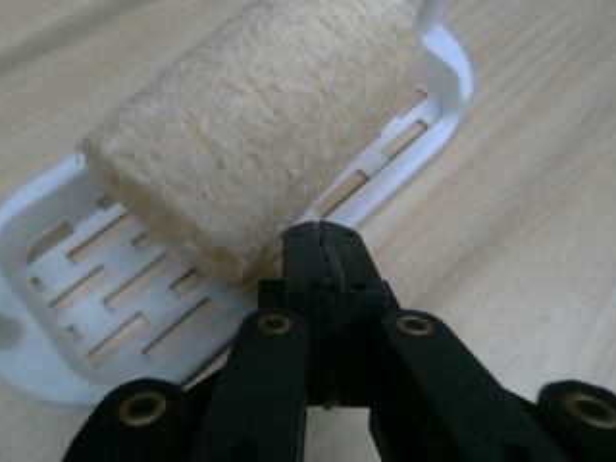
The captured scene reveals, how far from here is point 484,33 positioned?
17.5 cm

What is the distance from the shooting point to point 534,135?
6.17 inches

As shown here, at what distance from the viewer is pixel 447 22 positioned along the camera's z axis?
0.175 meters

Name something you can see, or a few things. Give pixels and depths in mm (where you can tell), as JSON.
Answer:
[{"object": "loofah roll", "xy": [278, 126]}, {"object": "slotted white soap tray", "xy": [54, 289], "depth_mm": 111}]

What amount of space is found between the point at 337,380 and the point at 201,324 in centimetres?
4.9

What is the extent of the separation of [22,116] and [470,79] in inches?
5.91

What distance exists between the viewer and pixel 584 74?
173 mm

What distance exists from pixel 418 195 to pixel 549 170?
5.0cm

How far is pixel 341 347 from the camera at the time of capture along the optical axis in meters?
0.077

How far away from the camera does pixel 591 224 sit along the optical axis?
0.144m

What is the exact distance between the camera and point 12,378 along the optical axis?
8.9cm

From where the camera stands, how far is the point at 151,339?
0.109 m

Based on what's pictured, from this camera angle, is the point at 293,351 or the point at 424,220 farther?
the point at 424,220

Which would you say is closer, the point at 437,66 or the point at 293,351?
the point at 293,351

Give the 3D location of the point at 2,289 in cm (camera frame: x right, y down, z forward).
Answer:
(-7.4, 1.4, 9.6)

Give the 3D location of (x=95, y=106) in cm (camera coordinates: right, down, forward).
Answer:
(-7.3, -4.3, 13.8)

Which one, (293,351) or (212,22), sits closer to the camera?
(293,351)

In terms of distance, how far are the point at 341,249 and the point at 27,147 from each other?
0.109 meters
